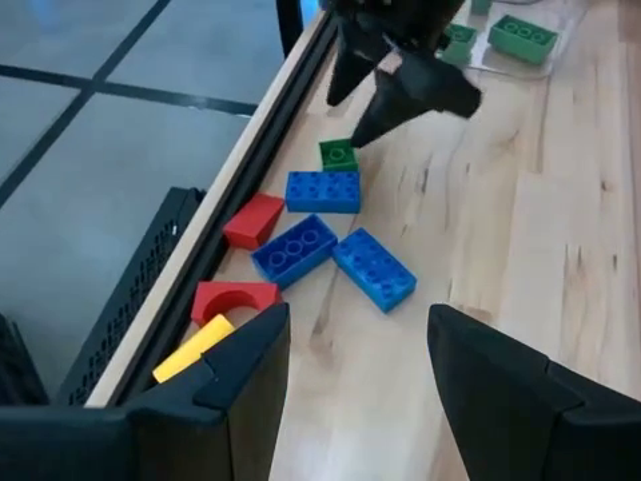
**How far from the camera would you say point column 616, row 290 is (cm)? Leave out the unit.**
32.7

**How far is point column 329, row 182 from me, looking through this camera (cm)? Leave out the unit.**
38.0

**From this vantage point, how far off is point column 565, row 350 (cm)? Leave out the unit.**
30.5

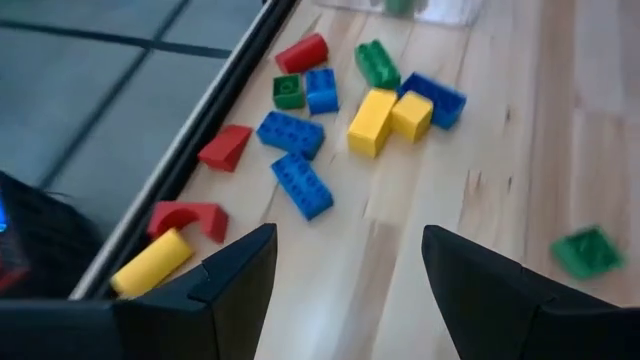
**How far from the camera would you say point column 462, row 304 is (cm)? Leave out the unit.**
8.2

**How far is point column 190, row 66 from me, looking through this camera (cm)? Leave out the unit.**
174.4

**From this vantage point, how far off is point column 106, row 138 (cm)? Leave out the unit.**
157.5

